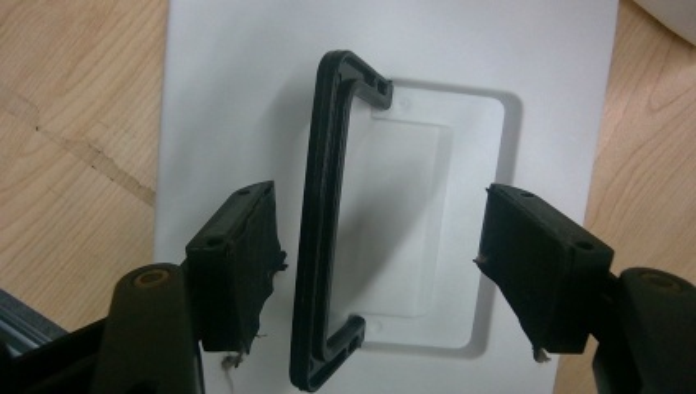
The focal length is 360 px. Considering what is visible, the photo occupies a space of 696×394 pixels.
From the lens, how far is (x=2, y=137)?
16.8 cm

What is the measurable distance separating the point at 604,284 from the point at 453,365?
0.12 m

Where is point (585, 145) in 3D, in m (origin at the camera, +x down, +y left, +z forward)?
(-0.024, -0.109, 0.163)

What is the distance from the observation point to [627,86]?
0.17 m

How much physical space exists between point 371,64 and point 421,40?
0.03 m

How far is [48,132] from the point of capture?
167 mm

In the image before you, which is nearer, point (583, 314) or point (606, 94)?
point (583, 314)

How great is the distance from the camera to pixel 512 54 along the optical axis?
16.0cm

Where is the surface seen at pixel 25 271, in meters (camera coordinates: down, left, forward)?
(0.037, 0.159, 0.174)

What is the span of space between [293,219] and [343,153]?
0.08m

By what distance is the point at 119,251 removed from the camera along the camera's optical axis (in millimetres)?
173

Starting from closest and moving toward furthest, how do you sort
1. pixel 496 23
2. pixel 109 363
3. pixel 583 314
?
pixel 109 363
pixel 583 314
pixel 496 23

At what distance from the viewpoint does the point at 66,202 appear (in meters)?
0.17

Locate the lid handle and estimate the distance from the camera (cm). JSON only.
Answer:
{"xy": [322, 222], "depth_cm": 10.1}

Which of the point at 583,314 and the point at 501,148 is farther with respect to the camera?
the point at 501,148

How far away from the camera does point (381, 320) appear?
16.7cm

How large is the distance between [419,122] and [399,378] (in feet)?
0.39

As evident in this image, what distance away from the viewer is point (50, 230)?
172 mm
